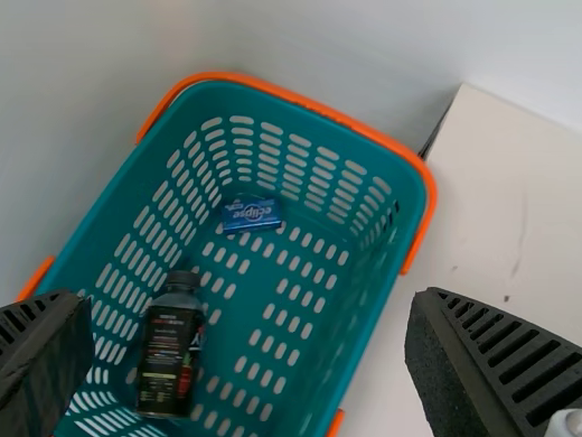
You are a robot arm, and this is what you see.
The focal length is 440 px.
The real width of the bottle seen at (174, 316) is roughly 6.4cm.
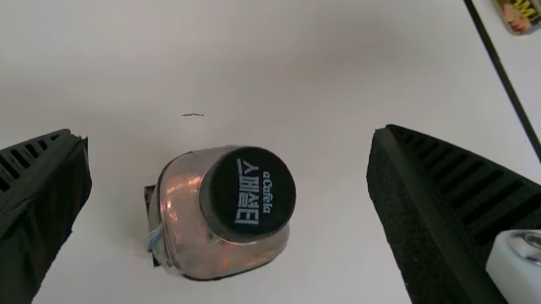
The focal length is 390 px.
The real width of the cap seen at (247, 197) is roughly 3.9cm.
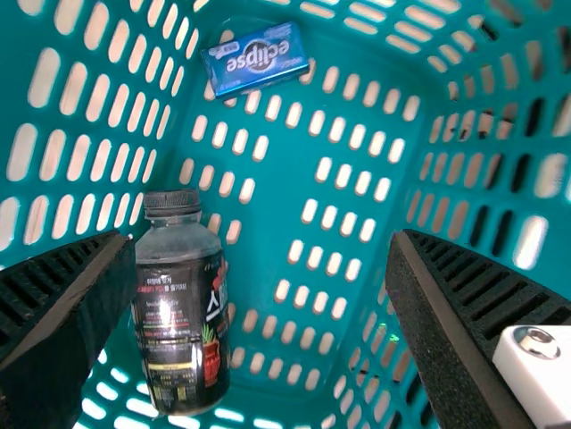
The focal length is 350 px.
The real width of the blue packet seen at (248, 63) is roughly 3.9cm.
